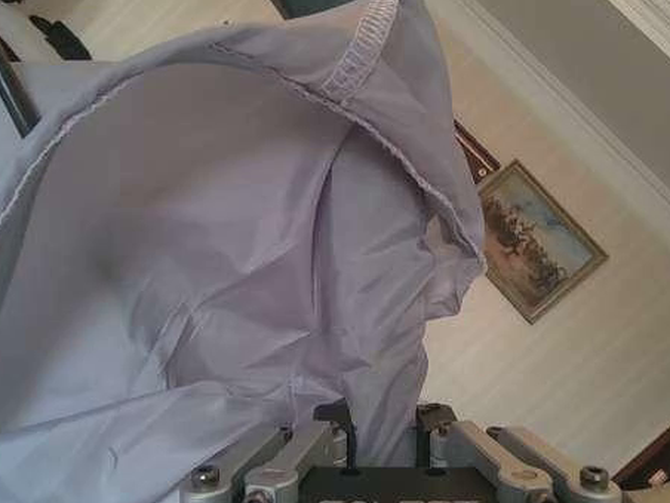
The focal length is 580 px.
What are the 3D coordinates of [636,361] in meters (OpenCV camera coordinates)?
(1.805, 0.656, 3.374)

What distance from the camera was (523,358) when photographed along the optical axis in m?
3.467

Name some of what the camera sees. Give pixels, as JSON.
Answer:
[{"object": "clothes", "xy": [181, 220]}]

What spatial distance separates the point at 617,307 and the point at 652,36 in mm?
1578

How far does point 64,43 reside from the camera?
378.5cm

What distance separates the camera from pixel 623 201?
3484 millimetres

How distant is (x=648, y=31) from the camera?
257.3 cm

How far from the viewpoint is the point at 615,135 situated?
347.0 centimetres

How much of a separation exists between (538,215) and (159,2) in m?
2.880

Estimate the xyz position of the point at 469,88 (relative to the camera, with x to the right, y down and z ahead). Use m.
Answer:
(0.846, -1.025, 3.683)

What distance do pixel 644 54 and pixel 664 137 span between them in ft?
1.889

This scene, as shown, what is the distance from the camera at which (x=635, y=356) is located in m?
3.378

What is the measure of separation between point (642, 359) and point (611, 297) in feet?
1.351

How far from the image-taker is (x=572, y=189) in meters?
3.533

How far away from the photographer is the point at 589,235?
348.3 cm
